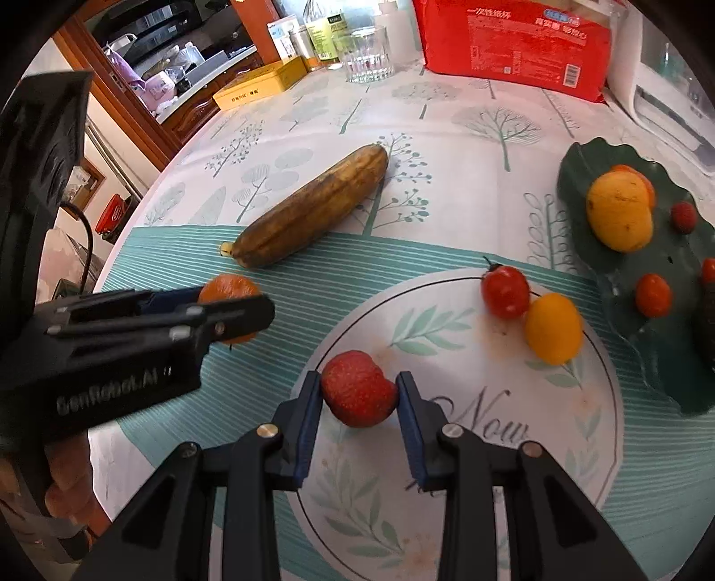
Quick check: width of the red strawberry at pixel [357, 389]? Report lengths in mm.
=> 34 millimetres
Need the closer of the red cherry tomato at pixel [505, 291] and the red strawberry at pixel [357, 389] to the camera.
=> the red strawberry
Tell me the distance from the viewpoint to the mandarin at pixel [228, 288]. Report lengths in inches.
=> 5.4 inches
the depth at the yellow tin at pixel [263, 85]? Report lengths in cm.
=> 35.7 centimetres
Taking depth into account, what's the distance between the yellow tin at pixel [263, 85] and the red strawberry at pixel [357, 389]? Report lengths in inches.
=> 21.2 inches
